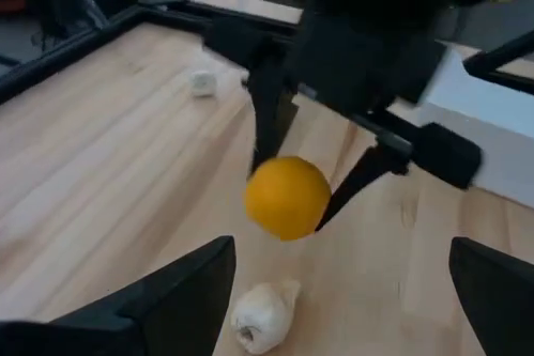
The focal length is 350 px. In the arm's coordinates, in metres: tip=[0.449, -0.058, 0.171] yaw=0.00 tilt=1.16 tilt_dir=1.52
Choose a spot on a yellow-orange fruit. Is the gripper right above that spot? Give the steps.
Yellow-orange fruit: pixel (288, 198)
Going straight down, the gripper lands: below the image
Offset right in the image ≈ -0.021 m
Offset up in the image ≈ 0.077 m
Image right, in the arm's axes = (cos(yaw), sin(yaw)) = (cos(0.00), sin(0.00)) = (1.000, 0.000)
Image up, in the arm's axes = (-sin(yaw), cos(yaw)) = (0.000, 1.000)
Move = offset right * image right + offset up * image up = -0.021 * (1.000, 0.000) + 0.077 * (0.000, 1.000) = (-0.021, 0.077) m
Goal = tip + move = (0.449, -0.058) + (-0.021, 0.077) = (0.428, 0.019) m
Length of the move = sqrt((-0.021)^2 + 0.077^2) = 0.080 m
Lined up (within 0.02 m)? 0.080 >= 0.02, so no
